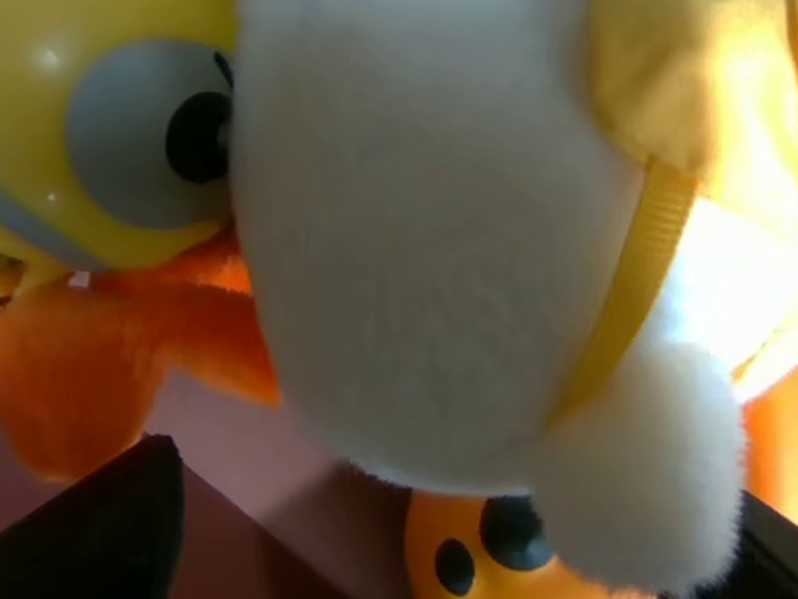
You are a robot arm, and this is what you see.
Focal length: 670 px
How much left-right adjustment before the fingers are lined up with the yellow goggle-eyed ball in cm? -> It comes to 4.1 centimeters to the left.
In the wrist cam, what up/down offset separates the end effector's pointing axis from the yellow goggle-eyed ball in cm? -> Move 6.1 centimeters up.
